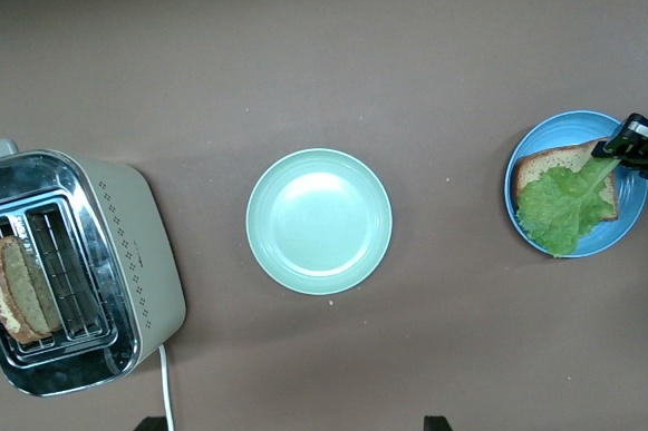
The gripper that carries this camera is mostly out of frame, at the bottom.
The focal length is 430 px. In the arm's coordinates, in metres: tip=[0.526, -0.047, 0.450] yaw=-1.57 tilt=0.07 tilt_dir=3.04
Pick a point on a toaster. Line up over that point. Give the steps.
Toaster: pixel (132, 258)
Going straight down, the gripper lands at: (319, 254)
Error right in the picture ≈ -0.203 m
Error up in the picture ≈ 0.019 m
Picture right, in the arm's axes = (cos(yaw), sin(yaw)) = (cos(-1.57), sin(-1.57)) = (0.001, -1.000)
Picture up, in the arm's axes = (-sin(yaw), cos(yaw)) = (1.000, 0.001)
Move = error right × picture right + error up × picture up = -0.203 × (0.001, -1.000) + 0.019 × (1.000, 0.001) = (0.019, 0.203) m
New position = tip + move = (0.526, -0.047) + (0.019, 0.203) = (0.545, 0.156) m
Length of the move = √(0.019² + 0.203²) = 0.204 m
Lined up to begin with (within 0.02 m)? 0.204 ≥ 0.02, so no
